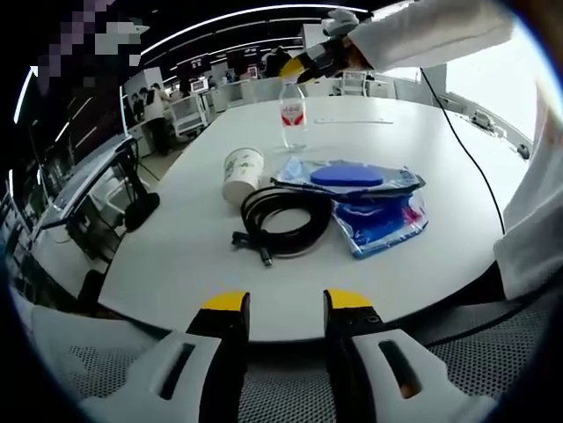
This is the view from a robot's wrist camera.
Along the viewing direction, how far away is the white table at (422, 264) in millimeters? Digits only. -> 172
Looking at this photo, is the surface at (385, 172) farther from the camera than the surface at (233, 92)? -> Nope
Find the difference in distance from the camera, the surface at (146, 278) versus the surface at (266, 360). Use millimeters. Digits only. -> 68
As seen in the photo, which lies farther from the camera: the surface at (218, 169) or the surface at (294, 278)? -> surface at (218, 169)
